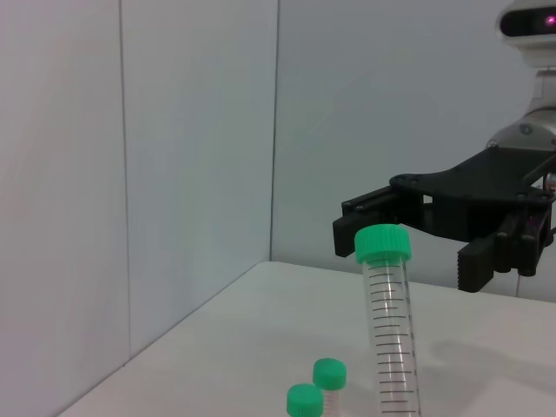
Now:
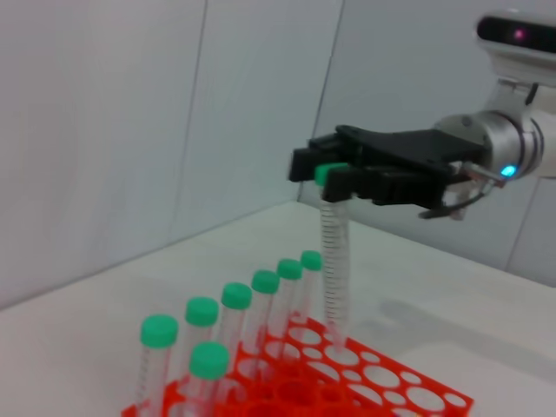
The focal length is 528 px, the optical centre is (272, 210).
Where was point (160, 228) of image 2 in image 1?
[115, 342]
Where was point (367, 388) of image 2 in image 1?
out of view
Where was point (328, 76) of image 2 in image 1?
[279, 118]
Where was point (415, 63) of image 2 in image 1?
[372, 88]
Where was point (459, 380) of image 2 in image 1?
out of view
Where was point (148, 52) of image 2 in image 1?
[59, 130]
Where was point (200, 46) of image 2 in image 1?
[127, 110]
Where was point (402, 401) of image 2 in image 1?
out of view
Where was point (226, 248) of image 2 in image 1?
[202, 345]
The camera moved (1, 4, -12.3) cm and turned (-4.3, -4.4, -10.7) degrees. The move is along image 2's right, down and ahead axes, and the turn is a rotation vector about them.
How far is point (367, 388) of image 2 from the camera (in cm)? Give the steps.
Match in image 1: out of view, so can't triangulate
Estimated depth ≈ 41.5 cm
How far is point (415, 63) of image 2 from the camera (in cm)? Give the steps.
Match in image 1: (372, 88)
Lens distortion: small
With the camera's turn undone = (372, 88) rotated by (4.3, 4.4, 10.7) degrees = (443, 68)
Shift in x = 443 − 415 = 28 px
Pixels from centre = 443 − 272 = 171 px
Depth = (focal length × move right − pixels from centre × move ahead) / shift = (528 × 1 − 171 × (-12.3)) / 28 = (528 − (-2103.3)) / 28 = 2631.3 / 28 = 94.0 cm
